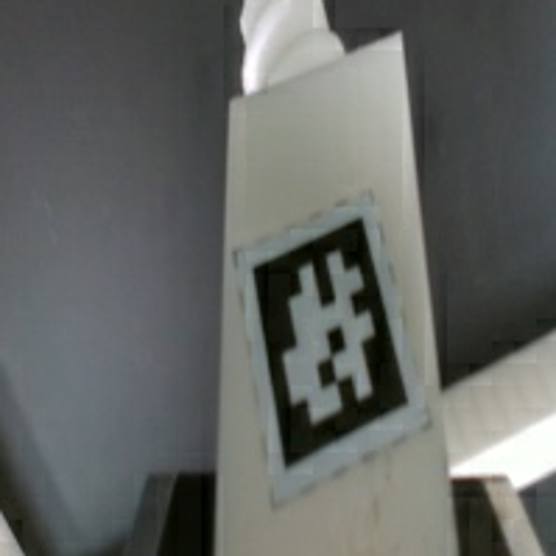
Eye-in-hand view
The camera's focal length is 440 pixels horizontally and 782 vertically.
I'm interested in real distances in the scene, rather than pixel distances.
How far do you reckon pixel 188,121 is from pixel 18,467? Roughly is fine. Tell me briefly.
As the crow flies, pixel 188,121 to pixel 18,467 is 14 centimeters.

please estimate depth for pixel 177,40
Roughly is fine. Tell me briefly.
The z-distance from the camera to pixel 177,40 is 18 centimeters.

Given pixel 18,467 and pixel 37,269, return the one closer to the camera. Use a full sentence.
In the comparison between pixel 18,467 and pixel 37,269, the closer to the camera is pixel 37,269.

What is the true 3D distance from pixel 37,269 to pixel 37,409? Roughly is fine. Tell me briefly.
The 3D distance between pixel 37,269 and pixel 37,409 comes to 5 centimeters.

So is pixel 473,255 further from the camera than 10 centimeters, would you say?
yes

